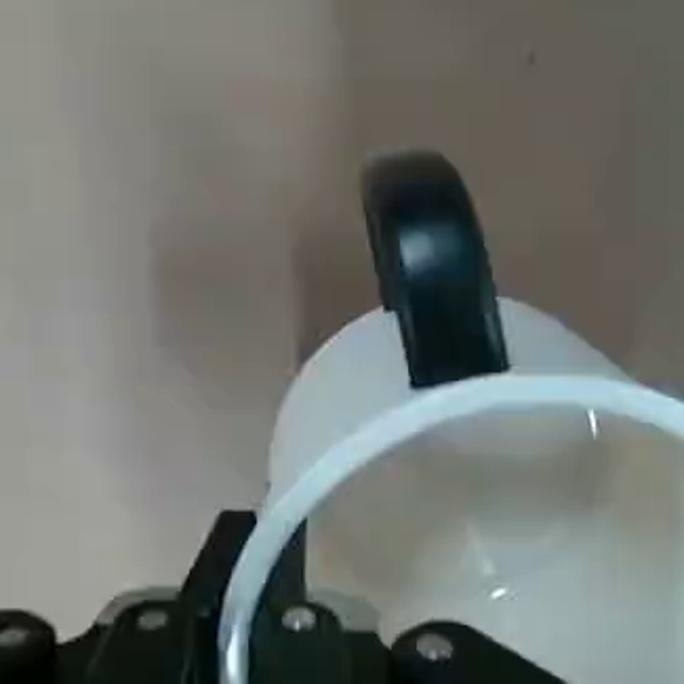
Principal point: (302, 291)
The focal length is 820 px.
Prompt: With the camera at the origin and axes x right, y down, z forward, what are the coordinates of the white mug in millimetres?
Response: [61, 60, 184]

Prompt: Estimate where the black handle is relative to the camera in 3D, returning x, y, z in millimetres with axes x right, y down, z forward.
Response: [19, -3, 120]

